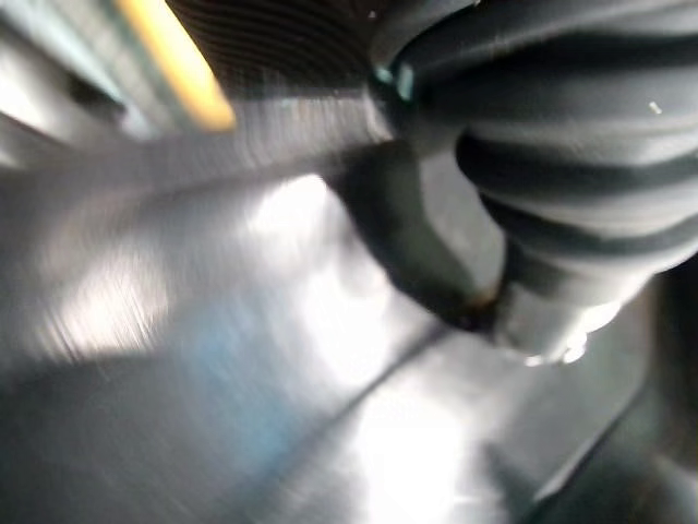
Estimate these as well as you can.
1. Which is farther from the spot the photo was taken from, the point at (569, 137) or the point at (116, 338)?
the point at (116, 338)
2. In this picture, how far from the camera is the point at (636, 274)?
approx. 6.5 centimeters
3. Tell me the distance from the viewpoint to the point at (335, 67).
approx. 8.3 centimeters
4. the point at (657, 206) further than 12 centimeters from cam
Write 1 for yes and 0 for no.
0
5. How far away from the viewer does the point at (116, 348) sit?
approx. 7.8 centimeters
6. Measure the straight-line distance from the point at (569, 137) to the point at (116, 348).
approx. 10.4 centimeters
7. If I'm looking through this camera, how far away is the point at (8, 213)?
approx. 7.3 centimeters
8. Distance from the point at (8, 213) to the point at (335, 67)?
approx. 8.3 centimeters
